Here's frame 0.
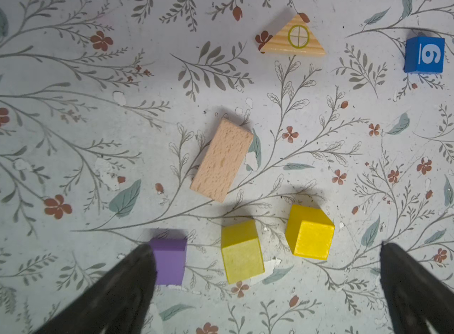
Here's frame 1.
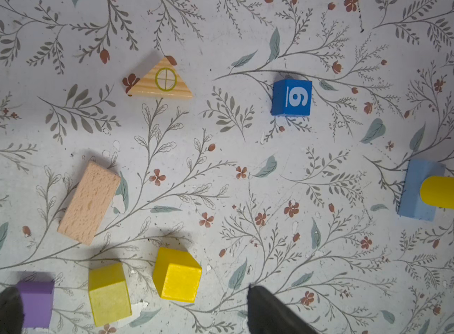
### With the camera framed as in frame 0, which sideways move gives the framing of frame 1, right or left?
right

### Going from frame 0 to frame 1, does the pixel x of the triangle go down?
yes

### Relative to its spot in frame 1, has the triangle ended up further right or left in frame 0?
right

